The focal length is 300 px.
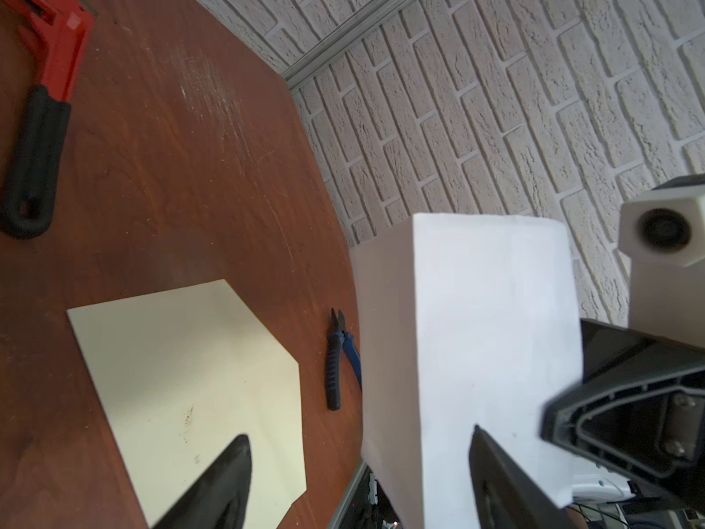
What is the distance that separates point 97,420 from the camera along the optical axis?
188mm

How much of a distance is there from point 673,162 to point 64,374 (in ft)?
2.703

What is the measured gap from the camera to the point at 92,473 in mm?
176

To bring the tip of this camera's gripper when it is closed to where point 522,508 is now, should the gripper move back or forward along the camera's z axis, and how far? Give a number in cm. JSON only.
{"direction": "back", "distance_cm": 3.2}

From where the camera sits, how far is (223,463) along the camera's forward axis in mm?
78

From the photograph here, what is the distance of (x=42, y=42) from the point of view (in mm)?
238

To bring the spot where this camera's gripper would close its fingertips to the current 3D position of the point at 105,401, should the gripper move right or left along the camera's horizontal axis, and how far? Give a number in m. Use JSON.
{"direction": "left", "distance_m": 0.161}

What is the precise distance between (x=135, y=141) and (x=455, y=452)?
35.3cm

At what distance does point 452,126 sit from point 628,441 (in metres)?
0.615

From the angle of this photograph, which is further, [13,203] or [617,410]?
[13,203]

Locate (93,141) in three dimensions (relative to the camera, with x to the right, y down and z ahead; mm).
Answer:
(-213, -95, 257)

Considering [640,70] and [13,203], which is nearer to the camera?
[13,203]

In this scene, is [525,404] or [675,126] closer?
[525,404]

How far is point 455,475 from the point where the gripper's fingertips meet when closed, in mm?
47

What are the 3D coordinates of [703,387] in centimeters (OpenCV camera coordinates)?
(15.5, 5.0, 12.4)

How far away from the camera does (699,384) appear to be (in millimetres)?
125

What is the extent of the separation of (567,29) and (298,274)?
64.4 centimetres

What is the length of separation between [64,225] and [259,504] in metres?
0.256

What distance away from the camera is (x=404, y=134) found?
67.5 centimetres

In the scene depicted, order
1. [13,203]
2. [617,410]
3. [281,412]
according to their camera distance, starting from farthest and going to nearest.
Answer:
[281,412]
[13,203]
[617,410]

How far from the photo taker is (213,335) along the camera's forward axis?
0.283 metres

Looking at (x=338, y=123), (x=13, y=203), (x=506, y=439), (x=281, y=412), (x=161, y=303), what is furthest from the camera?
(x=338, y=123)

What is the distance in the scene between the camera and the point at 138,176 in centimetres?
28.2

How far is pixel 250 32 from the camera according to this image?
62.0 cm

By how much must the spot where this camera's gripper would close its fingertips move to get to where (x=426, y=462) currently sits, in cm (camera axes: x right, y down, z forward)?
(2.5, 1.5, 1.5)

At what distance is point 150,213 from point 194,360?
13.0 cm

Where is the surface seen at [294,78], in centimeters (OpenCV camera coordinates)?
(-14.0, -42.2, 74.6)
